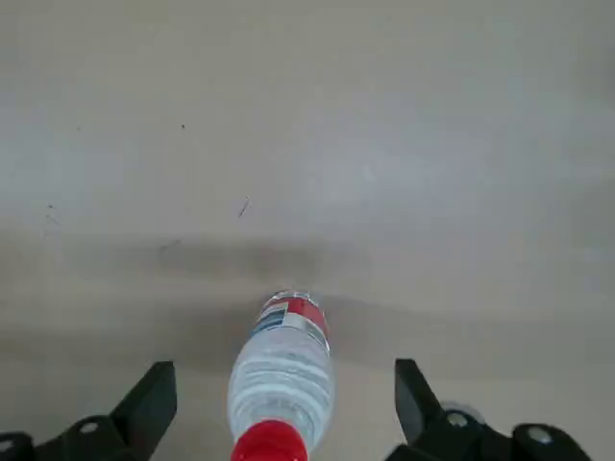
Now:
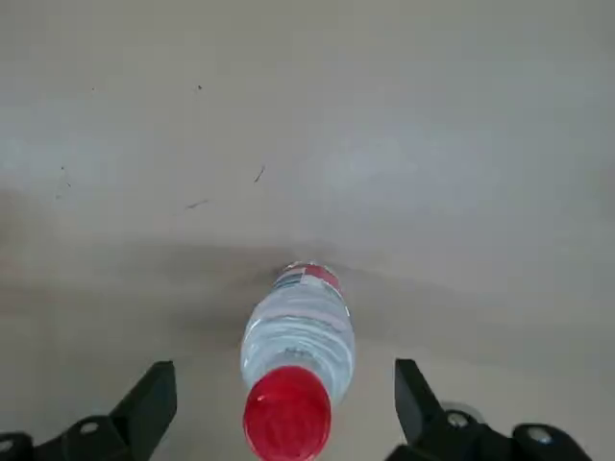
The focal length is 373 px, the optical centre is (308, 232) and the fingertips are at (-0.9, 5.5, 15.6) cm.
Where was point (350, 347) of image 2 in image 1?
[328, 391]
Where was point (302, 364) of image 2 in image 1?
[281, 417]
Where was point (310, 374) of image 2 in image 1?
[289, 427]
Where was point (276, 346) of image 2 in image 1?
[259, 393]
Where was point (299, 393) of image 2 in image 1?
[277, 450]
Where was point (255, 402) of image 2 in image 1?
[238, 459]
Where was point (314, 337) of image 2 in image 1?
[295, 386]
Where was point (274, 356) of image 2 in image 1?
[257, 405]
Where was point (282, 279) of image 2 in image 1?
[267, 316]
